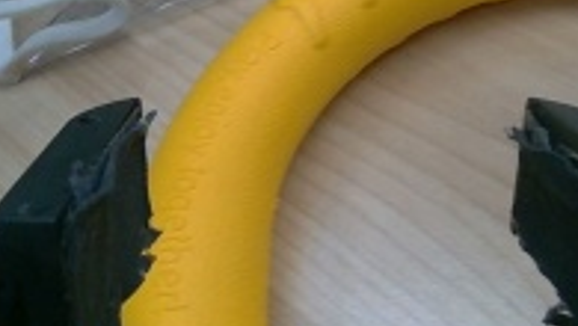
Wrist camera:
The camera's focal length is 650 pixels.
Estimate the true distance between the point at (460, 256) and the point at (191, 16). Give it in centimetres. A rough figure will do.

About 16 cm apart.

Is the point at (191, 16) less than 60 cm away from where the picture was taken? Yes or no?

Yes.

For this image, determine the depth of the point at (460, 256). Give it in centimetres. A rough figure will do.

I'd estimate 19 cm.

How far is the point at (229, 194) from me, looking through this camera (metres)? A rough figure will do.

Somewhere near 0.18 m.

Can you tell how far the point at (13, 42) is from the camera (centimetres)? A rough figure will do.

28 cm or so.

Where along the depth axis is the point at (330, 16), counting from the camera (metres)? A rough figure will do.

Its depth is about 0.21 m.

